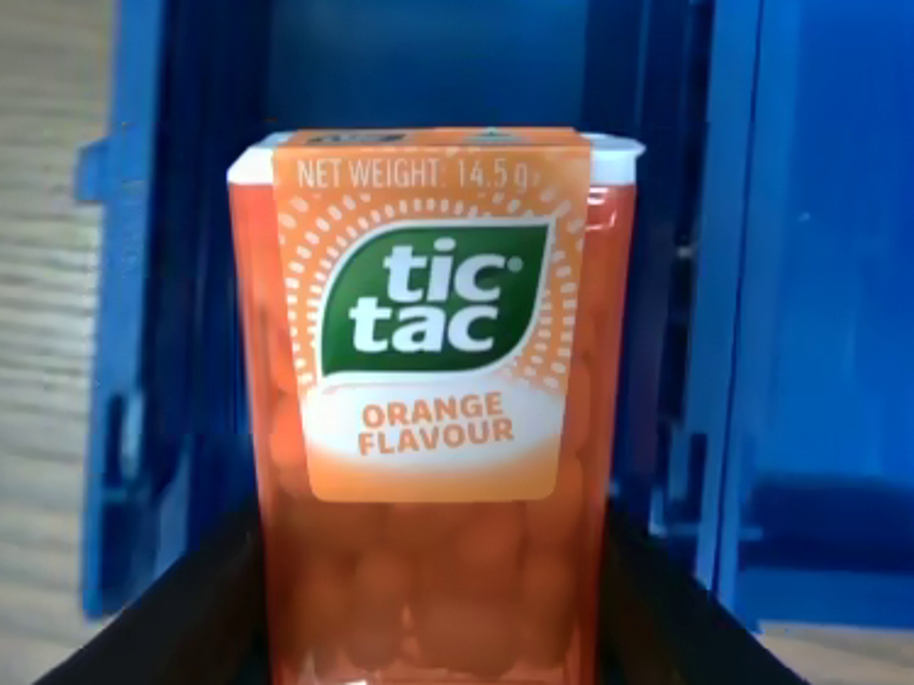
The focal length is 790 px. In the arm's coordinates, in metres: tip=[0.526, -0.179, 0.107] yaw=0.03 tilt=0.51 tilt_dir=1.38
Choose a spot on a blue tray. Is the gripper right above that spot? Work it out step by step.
Blue tray: at (868, 3)
Where the gripper would land: (418, 543)
Offset right in the image ~ 0.126 m
Offset up in the image ~ 0.108 m
Image right, in the arm's axes = (cos(yaw), sin(yaw)) = (cos(0.03), sin(0.03)) = (1.000, 0.030)
Image up, in the arm's axes = (-sin(yaw), cos(yaw)) = (-0.030, 1.000)
Move = offset right * image right + offset up * image up = 0.126 * (1.000, 0.030) + 0.108 * (-0.030, 1.000) = (0.123, 0.112) m
Target = tip + move = (0.526, -0.179) + (0.123, 0.112) = (0.649, -0.067) m
Distance to move = sqrt(0.123**2 + 0.112**2) = 0.166 m
Lined up (within 0.02 m)? 0.166 >= 0.02, so no
